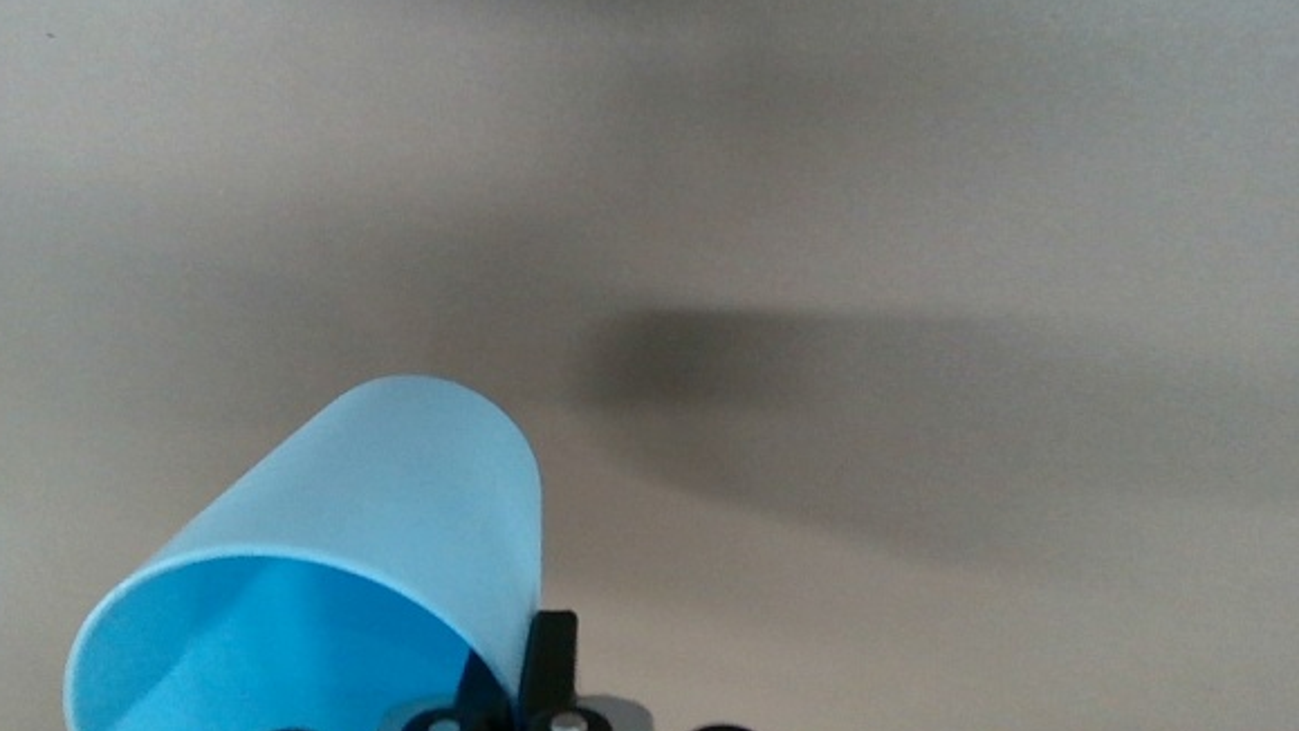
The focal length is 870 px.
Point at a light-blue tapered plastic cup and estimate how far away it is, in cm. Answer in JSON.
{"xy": [324, 602], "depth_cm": 20.5}
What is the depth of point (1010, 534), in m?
0.239
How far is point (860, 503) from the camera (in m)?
0.248
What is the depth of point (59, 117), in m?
0.267
